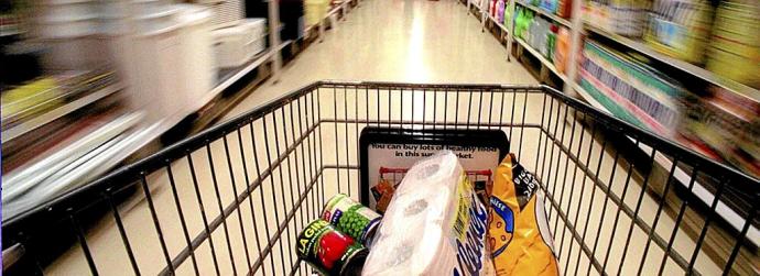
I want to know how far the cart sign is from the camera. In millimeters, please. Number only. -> 1105
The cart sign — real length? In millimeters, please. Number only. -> 287
